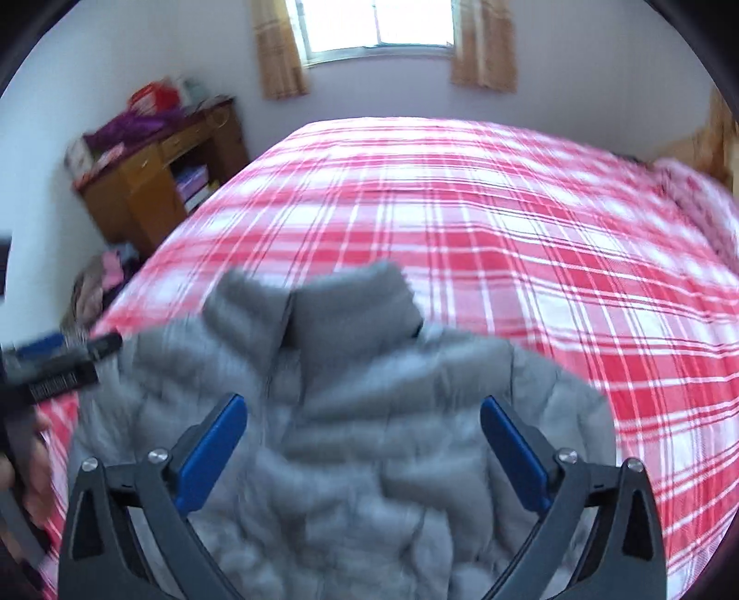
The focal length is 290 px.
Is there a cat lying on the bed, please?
No, there isn't.

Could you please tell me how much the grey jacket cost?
I can't tell from the photo.

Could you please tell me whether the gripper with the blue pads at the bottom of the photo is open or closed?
It's open.

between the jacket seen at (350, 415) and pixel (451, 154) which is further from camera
pixel (451, 154)

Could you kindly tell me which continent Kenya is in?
Africa.

